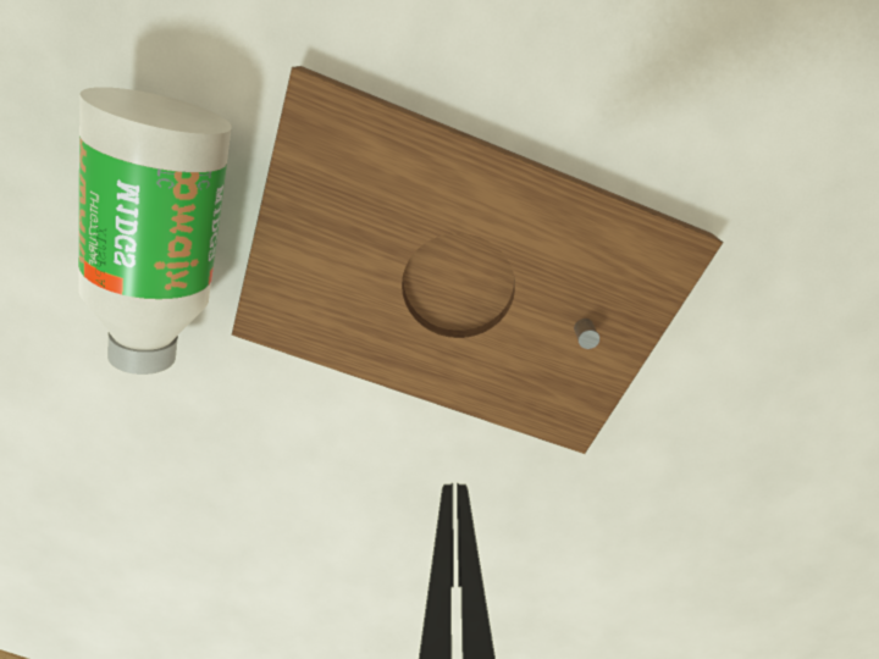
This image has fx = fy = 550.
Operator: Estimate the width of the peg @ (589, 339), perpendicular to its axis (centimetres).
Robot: 1.0 centimeters
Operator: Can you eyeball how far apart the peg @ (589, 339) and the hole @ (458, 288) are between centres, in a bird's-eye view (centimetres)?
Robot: 6.5 centimeters
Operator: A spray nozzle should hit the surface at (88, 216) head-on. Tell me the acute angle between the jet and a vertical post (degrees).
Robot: 32°
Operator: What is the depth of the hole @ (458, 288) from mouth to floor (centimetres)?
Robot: 0.8 centimeters
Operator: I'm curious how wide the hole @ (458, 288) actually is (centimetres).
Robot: 5.4 centimeters
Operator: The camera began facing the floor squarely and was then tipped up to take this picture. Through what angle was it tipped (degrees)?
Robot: 28°
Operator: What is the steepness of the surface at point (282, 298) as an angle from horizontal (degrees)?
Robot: 0°
